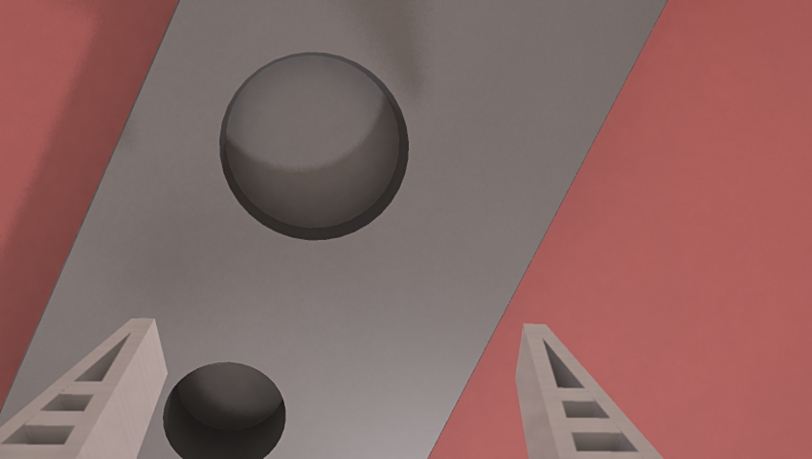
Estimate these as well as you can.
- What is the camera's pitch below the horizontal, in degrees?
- 75°
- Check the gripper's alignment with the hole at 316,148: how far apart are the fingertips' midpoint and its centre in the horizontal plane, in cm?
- 3 cm
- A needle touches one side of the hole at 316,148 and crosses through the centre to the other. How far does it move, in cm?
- 5 cm
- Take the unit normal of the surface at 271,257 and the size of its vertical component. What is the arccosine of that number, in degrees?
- 0°
